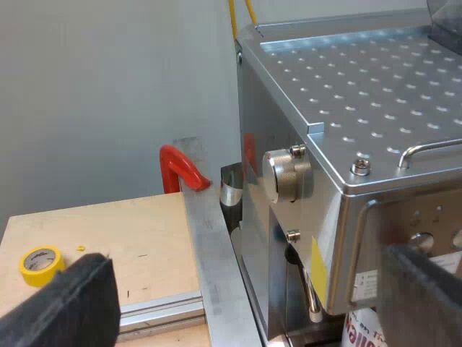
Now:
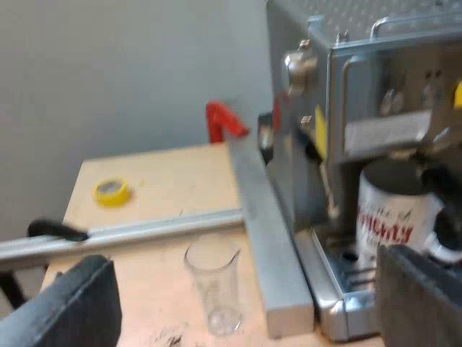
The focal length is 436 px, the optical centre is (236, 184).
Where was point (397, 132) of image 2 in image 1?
hidden
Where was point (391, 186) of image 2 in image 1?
hidden
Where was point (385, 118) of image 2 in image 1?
hidden
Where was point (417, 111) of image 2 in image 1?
[448, 251]
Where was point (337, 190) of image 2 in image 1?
hidden
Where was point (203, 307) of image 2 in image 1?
out of view
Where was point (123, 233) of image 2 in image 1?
hidden
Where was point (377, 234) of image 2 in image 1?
out of view
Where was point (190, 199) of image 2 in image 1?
[139, 273]
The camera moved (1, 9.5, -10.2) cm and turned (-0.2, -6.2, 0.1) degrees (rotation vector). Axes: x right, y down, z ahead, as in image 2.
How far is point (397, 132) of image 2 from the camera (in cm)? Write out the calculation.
Match in image 1: hidden, so can't triangulate
Depth by eye: about 35.4 cm
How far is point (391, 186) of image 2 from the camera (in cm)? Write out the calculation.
Match in image 1: hidden, so can't triangulate
Depth by eye: about 45.0 cm
